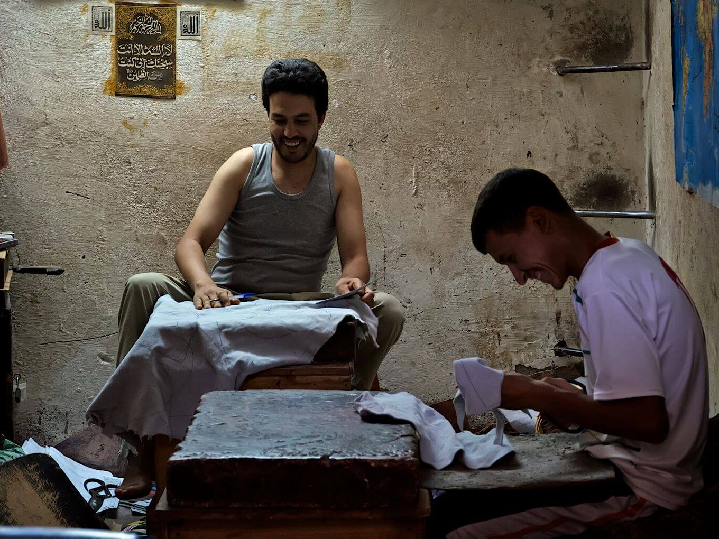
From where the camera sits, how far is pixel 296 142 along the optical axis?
3.20 m

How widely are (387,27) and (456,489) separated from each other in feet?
9.00

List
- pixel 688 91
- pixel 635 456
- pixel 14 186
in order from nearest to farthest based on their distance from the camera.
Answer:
1. pixel 635 456
2. pixel 688 91
3. pixel 14 186

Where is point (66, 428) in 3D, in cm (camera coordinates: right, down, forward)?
(-139, 75, 384)

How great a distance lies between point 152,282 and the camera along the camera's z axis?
3.02 m

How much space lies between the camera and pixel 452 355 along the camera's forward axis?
3.96 meters

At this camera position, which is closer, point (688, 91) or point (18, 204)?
point (688, 91)

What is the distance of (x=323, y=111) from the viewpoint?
130 inches

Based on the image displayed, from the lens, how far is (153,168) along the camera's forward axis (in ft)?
12.5

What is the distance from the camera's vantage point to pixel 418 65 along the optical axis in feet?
12.7

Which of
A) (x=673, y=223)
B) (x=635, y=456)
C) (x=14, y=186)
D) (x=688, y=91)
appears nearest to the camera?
(x=635, y=456)

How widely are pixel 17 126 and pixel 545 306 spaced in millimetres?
2645

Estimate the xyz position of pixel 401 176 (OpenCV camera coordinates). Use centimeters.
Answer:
(20, -45, 391)

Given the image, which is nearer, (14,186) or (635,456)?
(635,456)

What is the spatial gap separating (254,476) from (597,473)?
70 centimetres

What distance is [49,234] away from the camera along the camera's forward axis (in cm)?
378

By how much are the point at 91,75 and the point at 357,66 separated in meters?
1.24

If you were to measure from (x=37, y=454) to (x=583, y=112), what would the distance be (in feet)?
9.24

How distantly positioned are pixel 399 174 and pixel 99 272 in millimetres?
1503

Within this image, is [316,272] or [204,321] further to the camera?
[316,272]

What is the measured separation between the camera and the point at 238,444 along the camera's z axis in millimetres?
1647

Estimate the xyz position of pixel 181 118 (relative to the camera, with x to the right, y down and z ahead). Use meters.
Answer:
(-0.84, -0.71, 3.80)

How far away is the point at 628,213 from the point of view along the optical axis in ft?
11.5
